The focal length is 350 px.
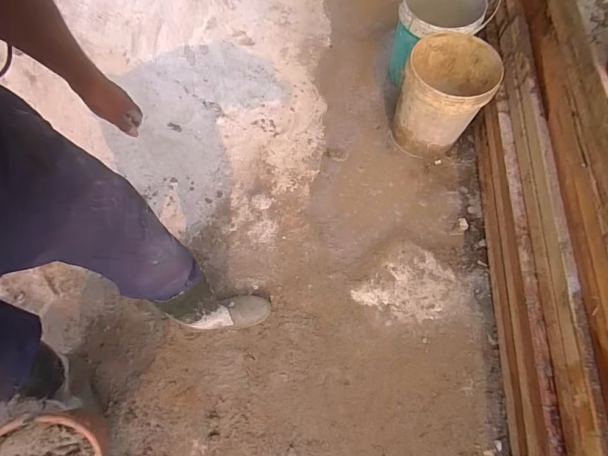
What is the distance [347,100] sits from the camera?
165.1cm

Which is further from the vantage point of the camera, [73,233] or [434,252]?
[434,252]

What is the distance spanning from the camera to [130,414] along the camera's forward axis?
3.437ft

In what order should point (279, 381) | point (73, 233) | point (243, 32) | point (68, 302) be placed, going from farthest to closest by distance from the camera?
point (243, 32), point (68, 302), point (279, 381), point (73, 233)

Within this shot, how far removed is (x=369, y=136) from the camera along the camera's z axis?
1.568 m

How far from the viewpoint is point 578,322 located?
0.867 meters

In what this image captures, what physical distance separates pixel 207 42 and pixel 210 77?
0.161m

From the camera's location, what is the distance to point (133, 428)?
103.6 centimetres

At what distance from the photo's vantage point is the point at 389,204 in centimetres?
140.4

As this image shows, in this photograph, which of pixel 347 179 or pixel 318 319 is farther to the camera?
pixel 347 179

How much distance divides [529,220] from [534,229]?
0.038 metres

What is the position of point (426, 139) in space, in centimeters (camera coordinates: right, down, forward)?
(49.8, -35.8, 142.6)

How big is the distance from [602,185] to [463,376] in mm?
661

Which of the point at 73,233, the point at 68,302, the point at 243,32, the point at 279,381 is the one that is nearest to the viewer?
the point at 73,233

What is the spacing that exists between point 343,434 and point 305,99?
1334 mm

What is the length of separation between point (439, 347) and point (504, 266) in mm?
358

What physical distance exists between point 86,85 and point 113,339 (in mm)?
885

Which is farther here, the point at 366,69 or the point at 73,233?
the point at 366,69

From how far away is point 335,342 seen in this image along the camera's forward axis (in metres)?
1.142

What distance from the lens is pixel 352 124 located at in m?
1.594

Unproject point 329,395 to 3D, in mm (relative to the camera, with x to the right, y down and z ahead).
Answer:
(77, 516, 1078)

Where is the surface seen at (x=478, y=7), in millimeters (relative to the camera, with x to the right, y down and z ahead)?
(834, -1054, 1680)

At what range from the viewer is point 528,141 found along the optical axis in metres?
1.185
